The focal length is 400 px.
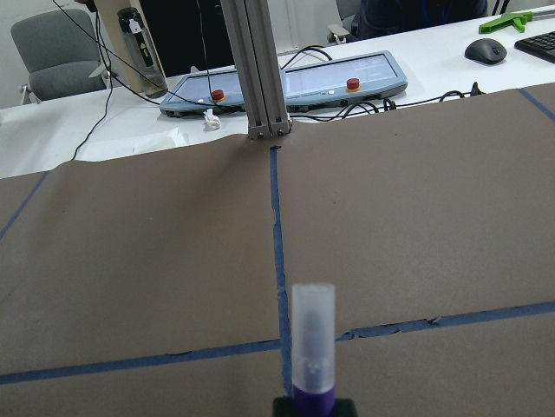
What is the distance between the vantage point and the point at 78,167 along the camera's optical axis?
0.692m

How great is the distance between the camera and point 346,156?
57.5 centimetres

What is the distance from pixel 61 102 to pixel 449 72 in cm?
115.1

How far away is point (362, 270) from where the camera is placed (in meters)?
0.409

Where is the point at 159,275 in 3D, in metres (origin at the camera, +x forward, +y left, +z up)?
(0.454, 0.135, -0.077)

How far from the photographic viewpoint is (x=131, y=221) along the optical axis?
1.787 feet

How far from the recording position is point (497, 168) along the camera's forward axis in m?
0.499

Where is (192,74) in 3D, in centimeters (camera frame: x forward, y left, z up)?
(117.8, 25.1, 39.0)

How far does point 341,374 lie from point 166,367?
0.155m

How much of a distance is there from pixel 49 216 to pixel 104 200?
81 millimetres

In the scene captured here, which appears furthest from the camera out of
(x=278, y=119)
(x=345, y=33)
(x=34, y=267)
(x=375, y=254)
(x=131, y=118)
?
(x=345, y=33)

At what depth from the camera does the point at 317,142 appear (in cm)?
61.8

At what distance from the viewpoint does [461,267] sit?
391mm

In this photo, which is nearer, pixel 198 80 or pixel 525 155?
pixel 525 155

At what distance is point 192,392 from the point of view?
33.8 centimetres

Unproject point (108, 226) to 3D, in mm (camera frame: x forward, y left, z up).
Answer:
(543, 230, -26)

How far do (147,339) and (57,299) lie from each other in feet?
0.460

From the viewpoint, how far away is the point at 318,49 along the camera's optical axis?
1.225 m

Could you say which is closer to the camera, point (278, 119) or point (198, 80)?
point (278, 119)

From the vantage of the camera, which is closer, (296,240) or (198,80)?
(296,240)

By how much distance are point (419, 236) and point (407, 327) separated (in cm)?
11.6

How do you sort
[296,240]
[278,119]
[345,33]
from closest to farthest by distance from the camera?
1. [296,240]
2. [278,119]
3. [345,33]

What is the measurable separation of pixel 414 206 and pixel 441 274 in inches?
4.15
